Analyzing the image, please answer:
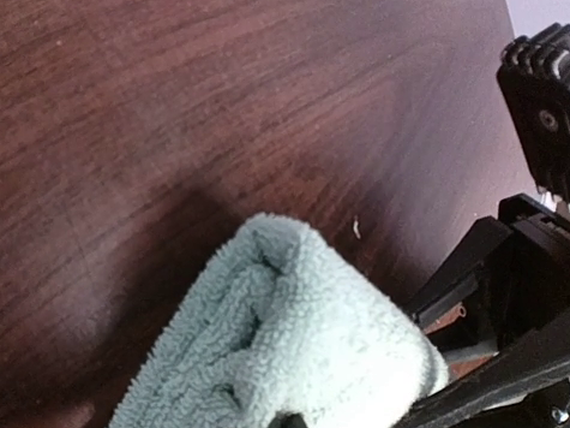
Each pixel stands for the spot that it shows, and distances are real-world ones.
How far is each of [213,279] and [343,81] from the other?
0.08 metres

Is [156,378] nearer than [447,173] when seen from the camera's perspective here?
Yes

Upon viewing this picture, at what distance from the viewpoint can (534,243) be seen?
0.14 meters

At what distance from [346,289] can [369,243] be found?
6.1 centimetres

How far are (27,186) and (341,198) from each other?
9.8cm

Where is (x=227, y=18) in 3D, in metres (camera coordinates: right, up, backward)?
(-0.015, 0.052, -0.098)

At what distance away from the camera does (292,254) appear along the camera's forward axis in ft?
0.29

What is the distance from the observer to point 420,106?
18.1 cm

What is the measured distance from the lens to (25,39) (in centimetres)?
6.2

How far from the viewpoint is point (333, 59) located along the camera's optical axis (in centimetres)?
13.1

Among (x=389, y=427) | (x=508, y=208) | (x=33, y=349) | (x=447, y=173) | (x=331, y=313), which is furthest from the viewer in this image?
(x=447, y=173)

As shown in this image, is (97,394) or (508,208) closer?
(97,394)

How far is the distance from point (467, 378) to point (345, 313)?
0.06 metres

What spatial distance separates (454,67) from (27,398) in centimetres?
25.0

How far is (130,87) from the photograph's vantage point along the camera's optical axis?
80 mm

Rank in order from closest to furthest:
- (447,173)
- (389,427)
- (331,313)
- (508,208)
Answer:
(331,313) → (389,427) → (508,208) → (447,173)

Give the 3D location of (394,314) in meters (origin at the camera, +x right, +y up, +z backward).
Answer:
(0.030, -0.027, -0.106)

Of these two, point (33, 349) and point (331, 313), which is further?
point (331, 313)

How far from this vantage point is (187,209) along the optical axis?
0.09 m

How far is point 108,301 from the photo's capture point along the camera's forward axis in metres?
0.08

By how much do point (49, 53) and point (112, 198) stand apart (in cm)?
3.3

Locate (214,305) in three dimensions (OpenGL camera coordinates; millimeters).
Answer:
(-16, -21, -90)

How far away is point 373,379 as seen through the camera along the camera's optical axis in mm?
99
